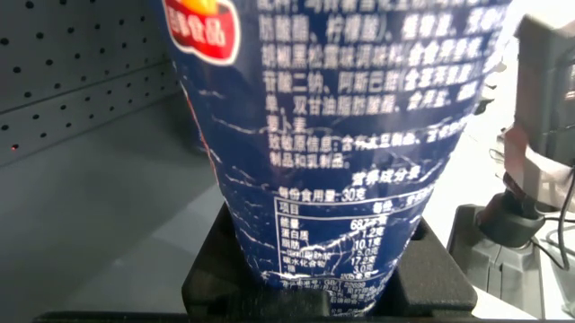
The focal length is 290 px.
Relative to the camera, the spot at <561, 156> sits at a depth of 35.3 centimetres.
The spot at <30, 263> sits 23.3 centimetres from the camera.
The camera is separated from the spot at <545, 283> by 45.3 centimetres.
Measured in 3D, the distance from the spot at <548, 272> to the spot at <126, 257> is 60.8 centimetres.
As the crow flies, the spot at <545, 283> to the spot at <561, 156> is 22.9 centimetres.
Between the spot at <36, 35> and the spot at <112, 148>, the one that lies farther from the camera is the spot at <112, 148>.
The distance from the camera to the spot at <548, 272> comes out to 47.1 centimetres.
